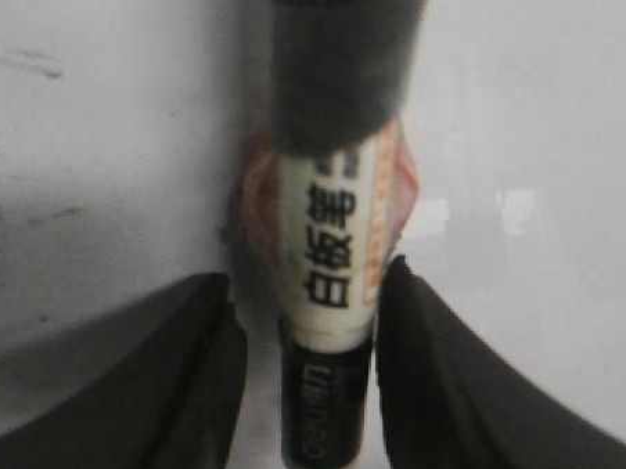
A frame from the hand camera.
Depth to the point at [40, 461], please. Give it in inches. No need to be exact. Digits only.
3
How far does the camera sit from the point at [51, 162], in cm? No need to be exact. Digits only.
11
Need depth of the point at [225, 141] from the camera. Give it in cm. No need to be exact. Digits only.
11
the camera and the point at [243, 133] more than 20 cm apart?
No
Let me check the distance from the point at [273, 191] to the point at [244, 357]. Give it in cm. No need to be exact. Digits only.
3
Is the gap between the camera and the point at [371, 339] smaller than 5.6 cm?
No
